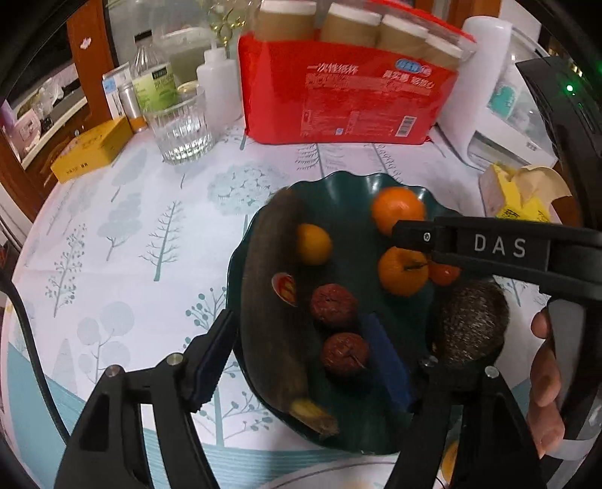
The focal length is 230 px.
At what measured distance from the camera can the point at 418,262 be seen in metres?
0.147

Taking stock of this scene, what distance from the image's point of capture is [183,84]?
10.80 inches

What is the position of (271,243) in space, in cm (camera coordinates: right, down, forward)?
(-1.9, -0.8, 15.2)

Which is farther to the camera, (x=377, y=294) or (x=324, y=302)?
(x=377, y=294)

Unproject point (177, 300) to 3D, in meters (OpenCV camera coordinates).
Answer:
(-0.102, 0.038, 0.172)

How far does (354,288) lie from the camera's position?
17.7cm

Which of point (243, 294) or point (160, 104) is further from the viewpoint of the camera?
point (160, 104)

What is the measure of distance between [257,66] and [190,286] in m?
0.221

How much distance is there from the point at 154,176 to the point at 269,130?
0.162 meters

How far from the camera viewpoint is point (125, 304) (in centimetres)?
16.5

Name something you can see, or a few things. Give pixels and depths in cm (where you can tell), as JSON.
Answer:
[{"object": "yellow box", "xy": [90, 149]}, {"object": "drinking glass", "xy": [180, 127]}, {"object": "dark green scalloped bowl", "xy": [338, 187], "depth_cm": 21.4}, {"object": "avocado", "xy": [472, 323], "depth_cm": 11.7}, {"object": "blackened banana", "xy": [271, 301], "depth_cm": 13.5}]

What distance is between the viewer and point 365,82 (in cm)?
19.8

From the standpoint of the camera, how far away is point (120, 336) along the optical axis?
149 millimetres

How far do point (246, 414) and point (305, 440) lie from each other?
0.151ft

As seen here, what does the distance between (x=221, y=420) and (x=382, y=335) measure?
0.424 feet

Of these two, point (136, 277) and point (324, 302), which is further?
point (136, 277)

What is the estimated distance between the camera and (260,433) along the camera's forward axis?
4.93 inches

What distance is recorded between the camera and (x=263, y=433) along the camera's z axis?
0.125m
